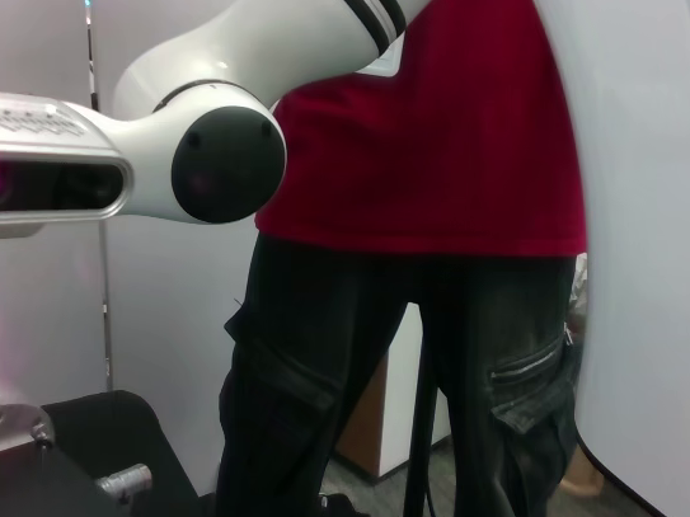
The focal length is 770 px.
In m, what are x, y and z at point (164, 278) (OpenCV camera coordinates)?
(-0.321, 0.036, 1.369)

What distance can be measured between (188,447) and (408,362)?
1.638 feet

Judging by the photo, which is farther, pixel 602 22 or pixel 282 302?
pixel 282 302

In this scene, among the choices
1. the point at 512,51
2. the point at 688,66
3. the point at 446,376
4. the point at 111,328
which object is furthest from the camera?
the point at 111,328

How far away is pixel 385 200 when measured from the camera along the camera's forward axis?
0.82 meters

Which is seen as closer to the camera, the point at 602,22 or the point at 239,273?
the point at 602,22

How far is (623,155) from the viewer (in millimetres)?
336

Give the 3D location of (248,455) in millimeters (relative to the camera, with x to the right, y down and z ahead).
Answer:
(-118, 241, 937)

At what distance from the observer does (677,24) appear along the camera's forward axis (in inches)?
12.05

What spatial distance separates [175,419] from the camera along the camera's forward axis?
1.49 meters

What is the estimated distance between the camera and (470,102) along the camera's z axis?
76.0 centimetres

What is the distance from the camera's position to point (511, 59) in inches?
29.13

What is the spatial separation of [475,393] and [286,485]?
25.3cm

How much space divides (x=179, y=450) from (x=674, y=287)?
4.354ft

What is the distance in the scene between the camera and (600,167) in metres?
0.35

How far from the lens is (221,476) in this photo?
1001mm

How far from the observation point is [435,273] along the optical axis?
912 mm

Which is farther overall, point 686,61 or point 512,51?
point 512,51

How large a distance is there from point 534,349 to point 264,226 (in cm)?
33.9

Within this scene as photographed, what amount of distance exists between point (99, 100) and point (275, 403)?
2.060ft

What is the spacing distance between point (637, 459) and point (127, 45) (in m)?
1.08

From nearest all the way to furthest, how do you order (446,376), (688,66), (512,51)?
(688,66), (512,51), (446,376)

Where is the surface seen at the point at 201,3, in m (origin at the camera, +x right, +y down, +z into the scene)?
(-0.232, -0.412, 1.260)
